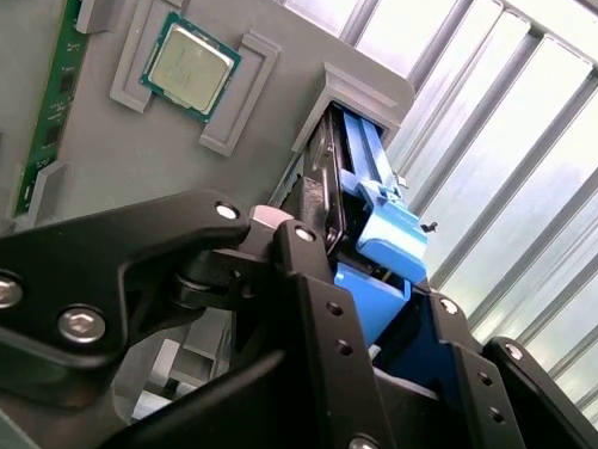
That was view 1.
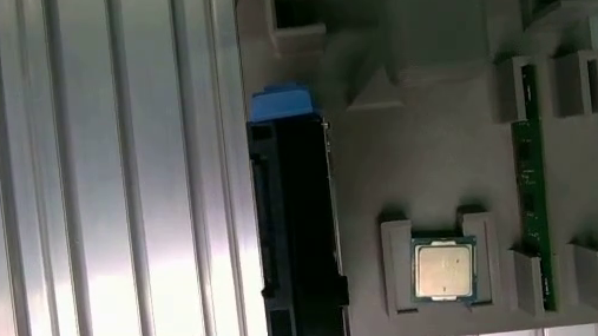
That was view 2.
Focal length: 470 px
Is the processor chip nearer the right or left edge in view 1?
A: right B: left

B

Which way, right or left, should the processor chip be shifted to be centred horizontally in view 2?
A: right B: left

B

